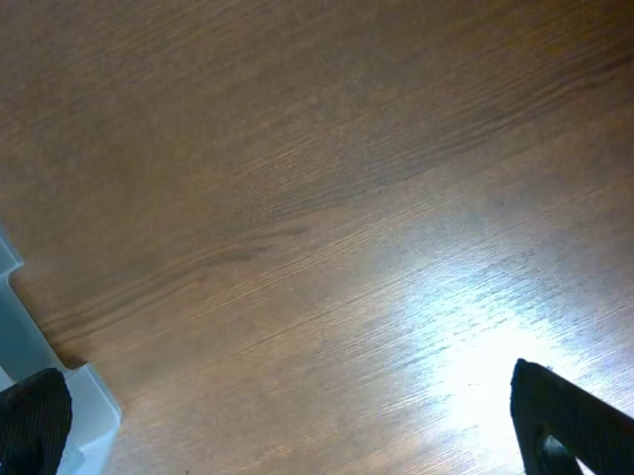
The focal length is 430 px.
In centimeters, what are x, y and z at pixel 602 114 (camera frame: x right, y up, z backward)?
(24.0, 10.4, -38.5)

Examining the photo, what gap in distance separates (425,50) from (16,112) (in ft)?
1.114

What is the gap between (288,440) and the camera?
0.397 meters

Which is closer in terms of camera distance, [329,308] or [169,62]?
[169,62]

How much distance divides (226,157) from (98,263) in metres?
0.143

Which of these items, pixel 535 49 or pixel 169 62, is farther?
pixel 535 49

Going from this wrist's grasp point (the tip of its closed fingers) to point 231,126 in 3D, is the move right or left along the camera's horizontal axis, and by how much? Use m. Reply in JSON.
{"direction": "left", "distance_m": 0.061}

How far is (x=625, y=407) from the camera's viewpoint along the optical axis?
1.416 ft

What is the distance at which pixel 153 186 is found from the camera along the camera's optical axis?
348mm

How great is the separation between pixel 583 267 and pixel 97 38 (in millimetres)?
458

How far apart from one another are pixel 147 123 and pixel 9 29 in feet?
0.426

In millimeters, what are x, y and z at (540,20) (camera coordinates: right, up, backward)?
(181, 177, -367)

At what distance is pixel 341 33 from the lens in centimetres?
34.9

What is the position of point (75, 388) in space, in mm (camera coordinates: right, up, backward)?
(-203, -128, -340)

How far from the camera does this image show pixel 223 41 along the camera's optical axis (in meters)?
0.338

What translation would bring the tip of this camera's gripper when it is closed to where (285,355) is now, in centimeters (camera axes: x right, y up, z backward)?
(-1.8, -7.2, -29.0)

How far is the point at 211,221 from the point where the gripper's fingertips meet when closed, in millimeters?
280

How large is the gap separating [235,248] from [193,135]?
101 mm

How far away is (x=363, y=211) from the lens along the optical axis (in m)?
0.373

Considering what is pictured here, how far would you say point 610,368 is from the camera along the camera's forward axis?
0.424 m

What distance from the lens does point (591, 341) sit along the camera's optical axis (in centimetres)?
41.7

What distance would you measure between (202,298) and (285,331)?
0.079 m

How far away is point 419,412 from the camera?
408mm

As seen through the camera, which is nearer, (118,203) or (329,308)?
(118,203)

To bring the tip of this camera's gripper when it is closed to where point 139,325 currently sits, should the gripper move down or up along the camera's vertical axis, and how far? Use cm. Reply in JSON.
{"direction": "down", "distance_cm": 4.3}
